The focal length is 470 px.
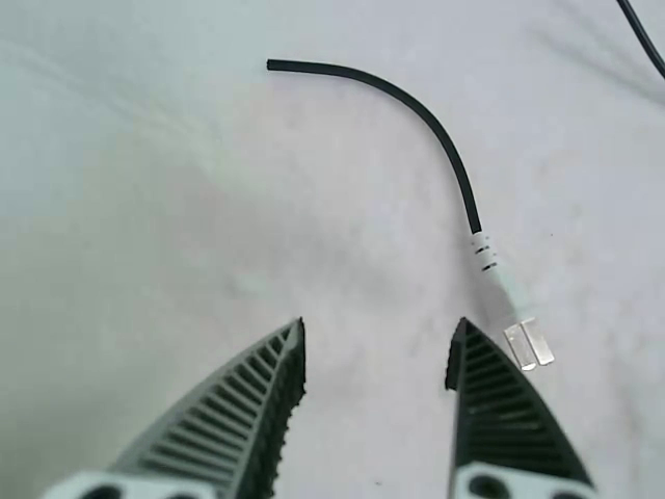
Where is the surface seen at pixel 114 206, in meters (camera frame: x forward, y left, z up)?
(0.191, 0.089, 0.018)

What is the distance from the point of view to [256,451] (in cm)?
8.4

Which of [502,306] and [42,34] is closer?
[502,306]

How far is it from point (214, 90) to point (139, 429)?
0.139 m

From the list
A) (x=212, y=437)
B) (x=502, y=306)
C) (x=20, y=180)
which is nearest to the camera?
(x=212, y=437)

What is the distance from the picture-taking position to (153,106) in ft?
0.654

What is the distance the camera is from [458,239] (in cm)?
18.8

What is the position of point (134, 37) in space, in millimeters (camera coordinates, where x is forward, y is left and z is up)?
(206, 87, 93)

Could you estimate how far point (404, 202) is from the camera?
0.627 ft

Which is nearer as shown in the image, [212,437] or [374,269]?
[212,437]

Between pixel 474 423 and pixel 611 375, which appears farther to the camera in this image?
pixel 611 375

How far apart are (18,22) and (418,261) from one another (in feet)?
0.672

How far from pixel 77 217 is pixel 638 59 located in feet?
0.807

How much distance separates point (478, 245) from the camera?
0.179 m

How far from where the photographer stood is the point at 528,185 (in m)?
0.192

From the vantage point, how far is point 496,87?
0.200m

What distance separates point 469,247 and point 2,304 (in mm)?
185

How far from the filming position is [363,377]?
179mm

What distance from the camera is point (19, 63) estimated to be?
203 millimetres

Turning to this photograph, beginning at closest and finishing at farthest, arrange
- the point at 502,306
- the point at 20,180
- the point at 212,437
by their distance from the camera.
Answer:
the point at 212,437 < the point at 502,306 < the point at 20,180

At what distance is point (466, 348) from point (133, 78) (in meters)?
0.177

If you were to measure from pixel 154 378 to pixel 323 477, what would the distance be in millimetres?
73

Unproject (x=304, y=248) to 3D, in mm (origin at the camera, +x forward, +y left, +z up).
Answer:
(188, 12, 1)
